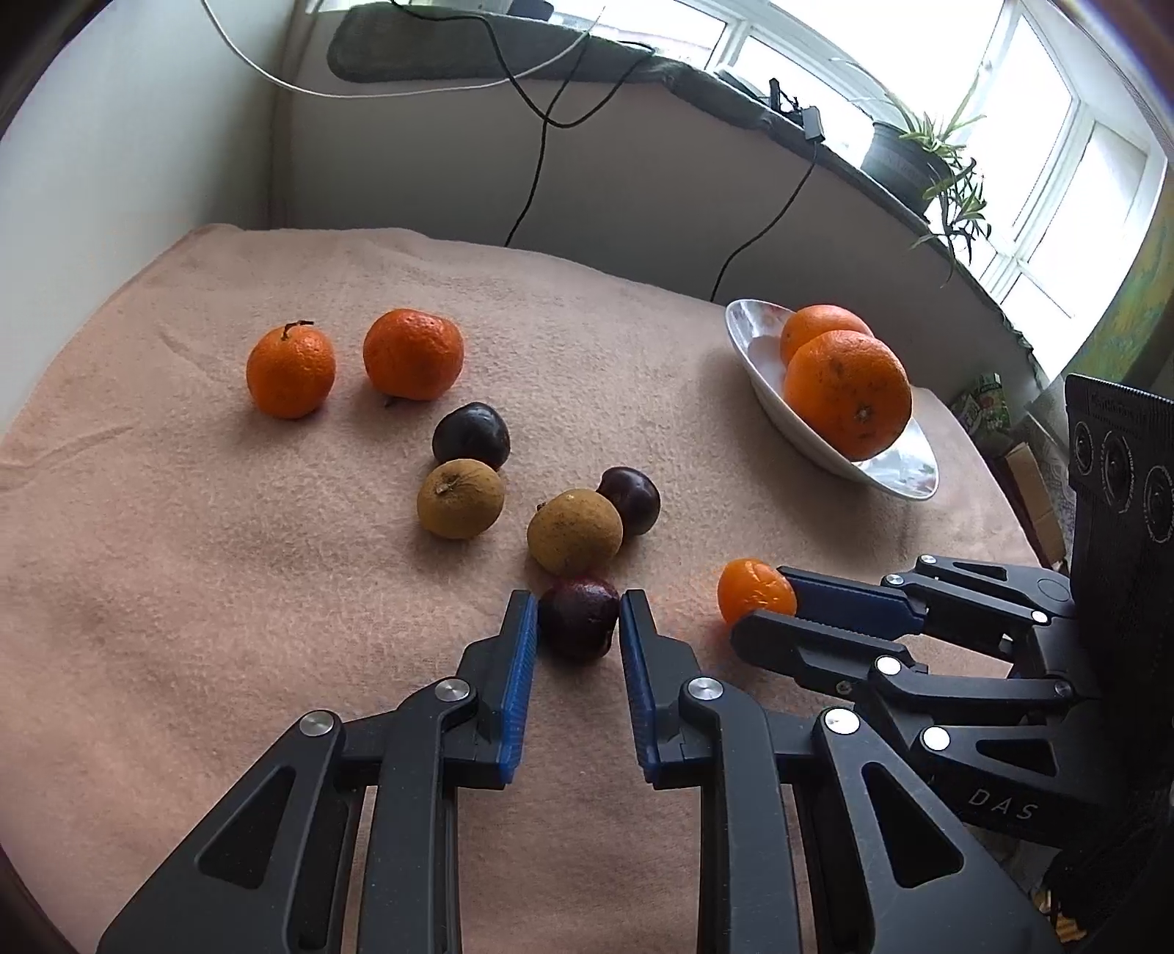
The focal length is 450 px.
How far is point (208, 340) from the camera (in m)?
0.152
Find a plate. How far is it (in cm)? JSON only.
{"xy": [907, 468], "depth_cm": 23.8}
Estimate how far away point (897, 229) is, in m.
0.410
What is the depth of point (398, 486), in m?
0.144
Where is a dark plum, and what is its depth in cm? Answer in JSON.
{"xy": [633, 494], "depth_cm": 15.0}
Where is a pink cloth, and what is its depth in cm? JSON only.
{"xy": [210, 571], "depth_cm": 10.0}
